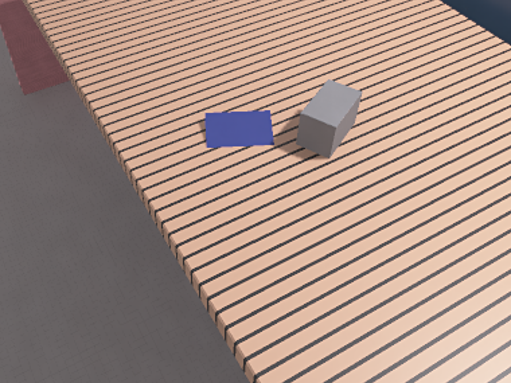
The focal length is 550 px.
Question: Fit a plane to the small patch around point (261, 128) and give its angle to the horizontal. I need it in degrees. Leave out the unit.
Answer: 15

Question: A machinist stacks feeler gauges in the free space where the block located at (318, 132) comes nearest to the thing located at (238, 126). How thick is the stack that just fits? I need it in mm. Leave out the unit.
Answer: 28

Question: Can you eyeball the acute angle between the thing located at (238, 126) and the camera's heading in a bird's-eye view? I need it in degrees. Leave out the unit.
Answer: 81

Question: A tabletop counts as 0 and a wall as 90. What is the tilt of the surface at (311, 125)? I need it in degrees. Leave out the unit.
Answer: 89

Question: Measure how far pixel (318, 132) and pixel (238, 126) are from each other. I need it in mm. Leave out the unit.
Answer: 107

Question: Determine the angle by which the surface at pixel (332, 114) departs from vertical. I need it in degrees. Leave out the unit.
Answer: 89

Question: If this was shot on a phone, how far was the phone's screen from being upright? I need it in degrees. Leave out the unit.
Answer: 50

